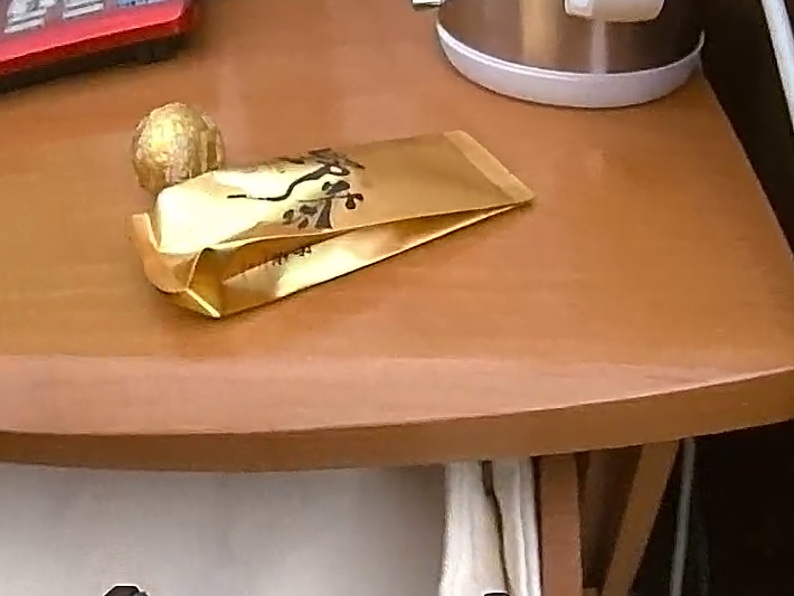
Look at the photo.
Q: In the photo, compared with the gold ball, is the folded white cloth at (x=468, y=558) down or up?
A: down
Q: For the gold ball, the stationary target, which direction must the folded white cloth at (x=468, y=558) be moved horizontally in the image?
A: left
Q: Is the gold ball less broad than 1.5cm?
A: No.
